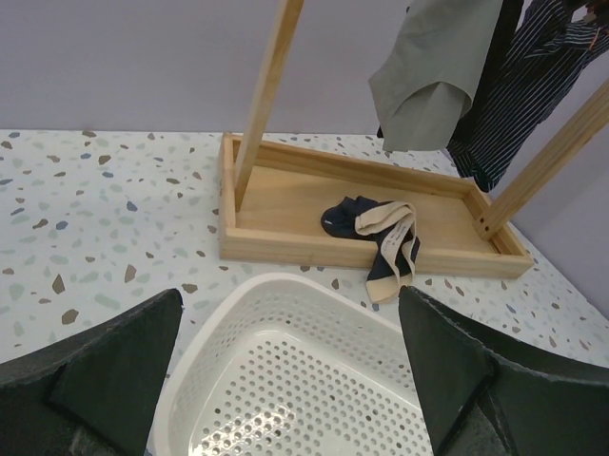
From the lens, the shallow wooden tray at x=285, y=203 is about 0.634 m away.
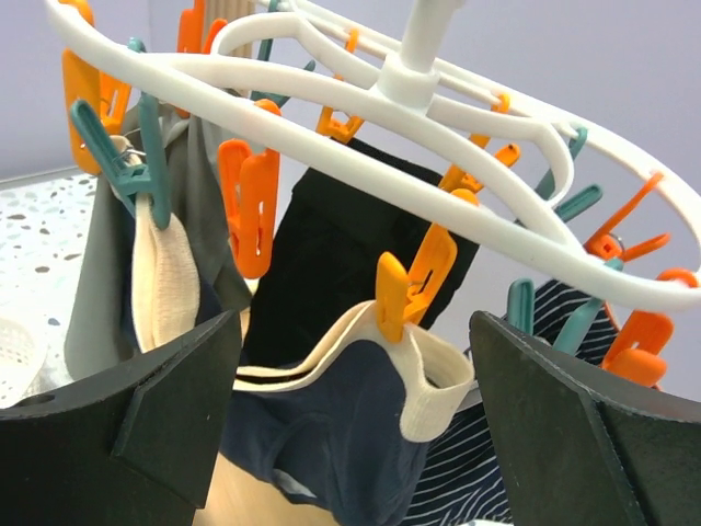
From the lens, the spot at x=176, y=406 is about 0.096 m away.
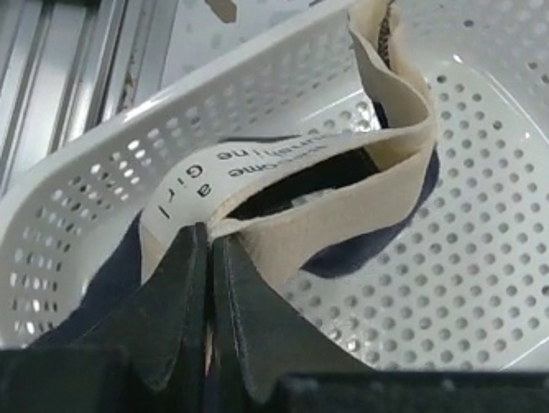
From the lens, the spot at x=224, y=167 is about 0.147 m away.
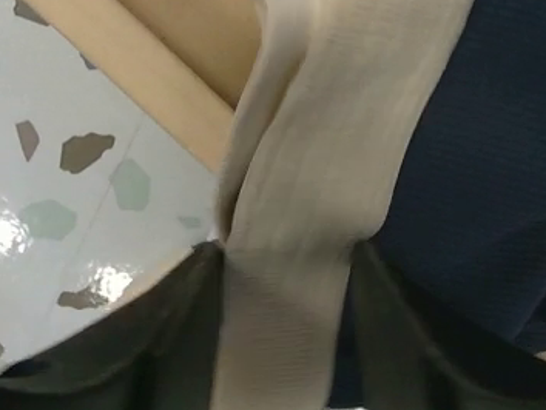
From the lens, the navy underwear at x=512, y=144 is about 0.139 m away.
